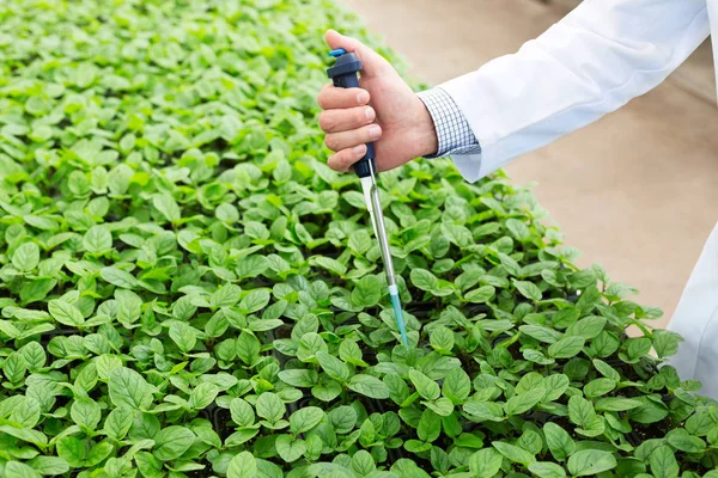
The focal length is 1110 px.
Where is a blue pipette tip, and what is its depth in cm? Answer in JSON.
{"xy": [399, 318], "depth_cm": 103.5}
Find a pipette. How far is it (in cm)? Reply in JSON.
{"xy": [370, 182], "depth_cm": 105.6}
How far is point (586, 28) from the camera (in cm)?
105.5
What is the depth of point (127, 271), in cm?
111.6
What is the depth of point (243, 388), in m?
0.979
